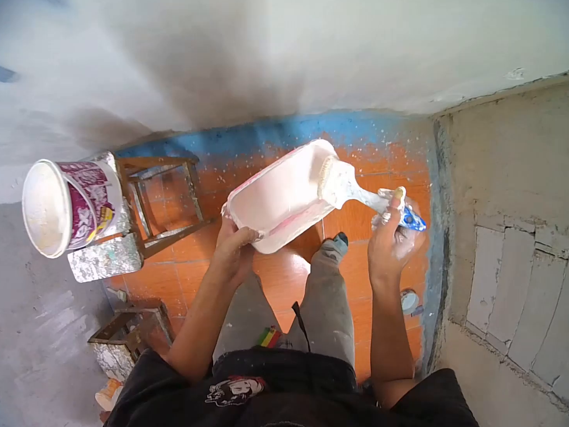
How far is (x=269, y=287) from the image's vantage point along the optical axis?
1293 millimetres

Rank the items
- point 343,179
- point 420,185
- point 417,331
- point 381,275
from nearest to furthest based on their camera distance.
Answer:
1. point 381,275
2. point 343,179
3. point 420,185
4. point 417,331

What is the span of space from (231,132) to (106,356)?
1.335m

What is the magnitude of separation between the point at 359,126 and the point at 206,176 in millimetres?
828

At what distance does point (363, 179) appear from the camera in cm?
120.2

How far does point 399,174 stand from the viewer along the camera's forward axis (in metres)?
1.212

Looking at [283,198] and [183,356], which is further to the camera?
[283,198]

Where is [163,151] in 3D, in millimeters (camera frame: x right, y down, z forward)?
(-678, -349, 1187)

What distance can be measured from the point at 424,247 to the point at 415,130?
0.698 metres

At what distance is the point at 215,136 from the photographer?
1.159 meters

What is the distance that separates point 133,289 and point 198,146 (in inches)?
37.65

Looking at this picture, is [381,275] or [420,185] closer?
[381,275]

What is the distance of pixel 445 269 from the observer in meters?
1.263

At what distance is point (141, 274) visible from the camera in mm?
1211

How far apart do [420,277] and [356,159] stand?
0.837 metres

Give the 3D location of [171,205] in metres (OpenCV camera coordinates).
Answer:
(-0.602, -0.047, 1.176)

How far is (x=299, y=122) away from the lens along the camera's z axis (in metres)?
1.158

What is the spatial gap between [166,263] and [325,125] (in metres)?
1.142

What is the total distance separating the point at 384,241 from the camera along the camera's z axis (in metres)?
0.275

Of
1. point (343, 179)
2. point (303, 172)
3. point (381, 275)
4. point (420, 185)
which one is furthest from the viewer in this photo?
point (420, 185)

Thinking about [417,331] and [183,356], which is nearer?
[183,356]

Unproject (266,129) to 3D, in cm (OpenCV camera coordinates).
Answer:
(-9.2, -42.8, 117.0)

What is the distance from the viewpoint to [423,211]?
1.244 m
